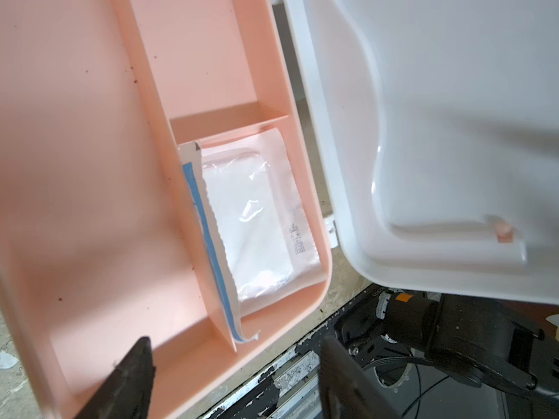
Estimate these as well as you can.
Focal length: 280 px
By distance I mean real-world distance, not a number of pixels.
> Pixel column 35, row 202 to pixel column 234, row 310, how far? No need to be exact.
10 centimeters
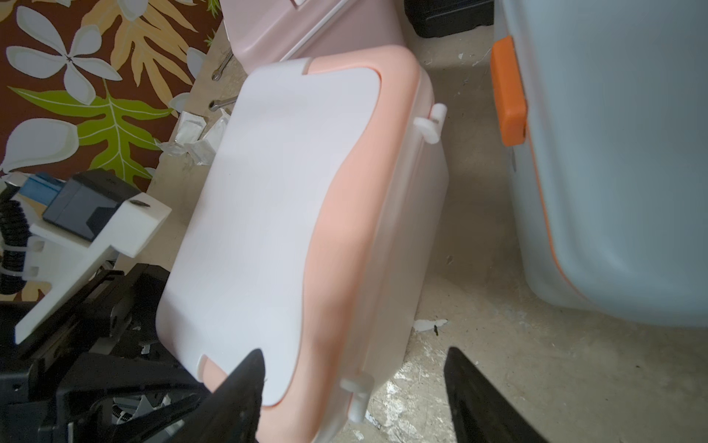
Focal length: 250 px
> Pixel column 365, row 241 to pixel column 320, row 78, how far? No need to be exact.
11 centimeters
